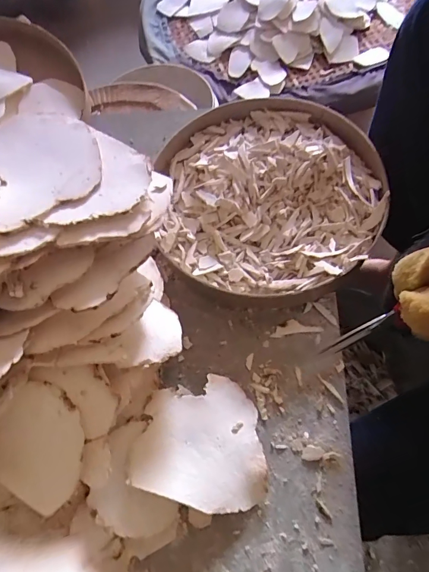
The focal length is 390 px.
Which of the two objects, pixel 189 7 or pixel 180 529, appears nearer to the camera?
pixel 180 529

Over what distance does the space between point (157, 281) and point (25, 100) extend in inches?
14.09

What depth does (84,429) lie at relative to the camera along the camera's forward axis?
1.147 ft

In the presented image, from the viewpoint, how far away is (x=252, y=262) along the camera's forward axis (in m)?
0.492

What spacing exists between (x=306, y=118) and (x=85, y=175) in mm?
341

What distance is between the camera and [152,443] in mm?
387

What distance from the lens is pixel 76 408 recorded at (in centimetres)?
35.1

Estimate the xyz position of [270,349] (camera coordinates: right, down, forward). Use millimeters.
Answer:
(66, 75, 459)

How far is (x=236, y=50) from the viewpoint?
97.8 centimetres

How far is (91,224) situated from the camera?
0.339m

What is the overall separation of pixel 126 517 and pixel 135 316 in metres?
0.190

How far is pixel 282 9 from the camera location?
934mm

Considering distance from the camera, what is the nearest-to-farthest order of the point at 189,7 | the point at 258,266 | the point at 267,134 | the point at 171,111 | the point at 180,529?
the point at 180,529 < the point at 258,266 < the point at 267,134 < the point at 171,111 < the point at 189,7

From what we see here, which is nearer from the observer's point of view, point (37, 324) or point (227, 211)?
point (37, 324)

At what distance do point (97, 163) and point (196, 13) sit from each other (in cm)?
89.4

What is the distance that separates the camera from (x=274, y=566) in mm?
371

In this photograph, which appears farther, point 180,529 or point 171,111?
point 171,111

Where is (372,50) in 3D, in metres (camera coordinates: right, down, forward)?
(0.379, -0.566, 0.939)

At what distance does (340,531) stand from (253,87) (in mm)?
907

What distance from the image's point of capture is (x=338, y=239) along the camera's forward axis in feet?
1.583

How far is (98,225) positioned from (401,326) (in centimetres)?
74.3

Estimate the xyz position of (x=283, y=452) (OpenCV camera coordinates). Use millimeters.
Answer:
(73, 176, 413)

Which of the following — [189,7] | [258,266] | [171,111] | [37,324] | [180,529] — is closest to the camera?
[37,324]
